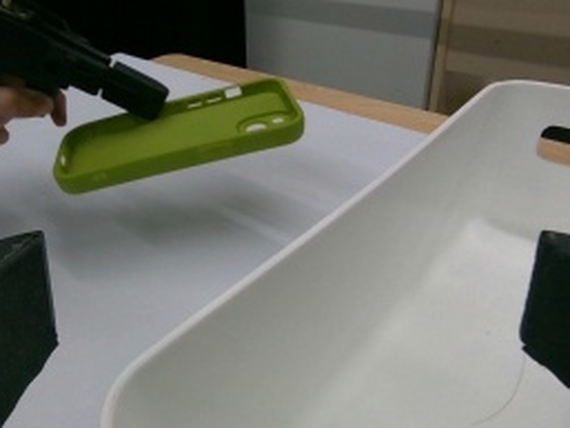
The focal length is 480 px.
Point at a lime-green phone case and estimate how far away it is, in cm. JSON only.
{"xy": [238, 120], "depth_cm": 30.7}
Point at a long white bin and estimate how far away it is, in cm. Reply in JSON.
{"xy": [349, 373], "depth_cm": 22.0}
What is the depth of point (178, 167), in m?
0.283
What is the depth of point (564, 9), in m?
1.199
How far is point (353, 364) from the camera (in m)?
0.223
